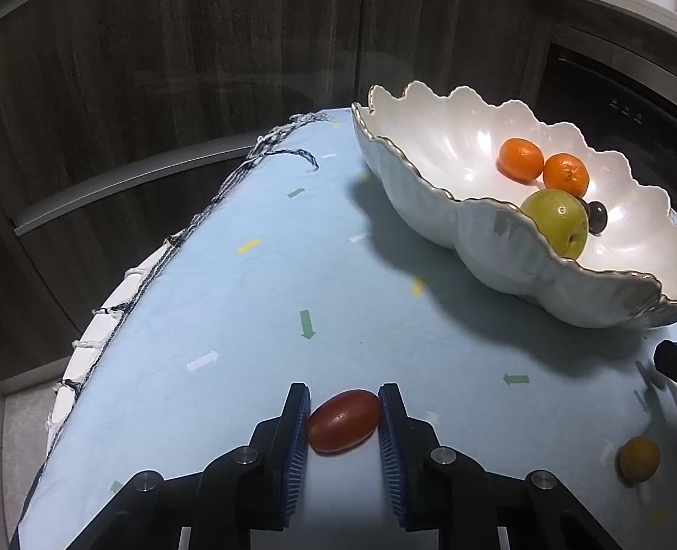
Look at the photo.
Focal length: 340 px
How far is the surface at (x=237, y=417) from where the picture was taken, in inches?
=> 4.6 inches.
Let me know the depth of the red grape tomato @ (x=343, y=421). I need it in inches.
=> 4.0 inches.
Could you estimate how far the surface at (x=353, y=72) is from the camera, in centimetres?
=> 45.0 centimetres.
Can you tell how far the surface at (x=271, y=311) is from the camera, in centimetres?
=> 15.7 centimetres.
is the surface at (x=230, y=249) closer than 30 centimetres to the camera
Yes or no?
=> Yes.
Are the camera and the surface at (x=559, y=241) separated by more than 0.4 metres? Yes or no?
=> No.
